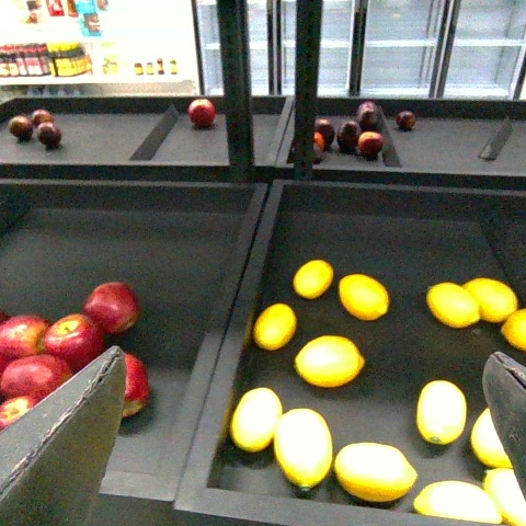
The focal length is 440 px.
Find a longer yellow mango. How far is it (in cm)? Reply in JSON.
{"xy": [375, 472], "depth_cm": 44.6}
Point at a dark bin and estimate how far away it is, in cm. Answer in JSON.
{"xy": [248, 275], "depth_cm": 67.7}
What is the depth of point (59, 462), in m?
0.074
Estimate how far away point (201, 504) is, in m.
0.387
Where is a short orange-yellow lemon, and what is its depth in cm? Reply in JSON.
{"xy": [364, 297], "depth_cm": 69.3}
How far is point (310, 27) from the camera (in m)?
0.804
